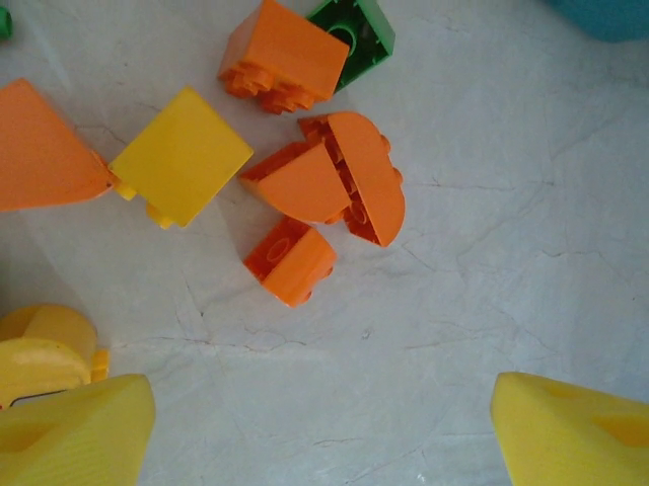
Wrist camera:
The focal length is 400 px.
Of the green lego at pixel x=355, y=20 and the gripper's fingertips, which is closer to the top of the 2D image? the green lego at pixel x=355, y=20
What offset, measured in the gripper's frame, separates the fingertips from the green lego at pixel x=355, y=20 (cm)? right 1.4; up 8.4; forward 11.4
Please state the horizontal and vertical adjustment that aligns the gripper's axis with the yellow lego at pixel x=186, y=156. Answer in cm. left 4.6; up 4.0
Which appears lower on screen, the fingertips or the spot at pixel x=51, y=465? the spot at pixel x=51, y=465
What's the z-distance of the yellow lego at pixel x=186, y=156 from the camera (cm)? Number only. 13.6
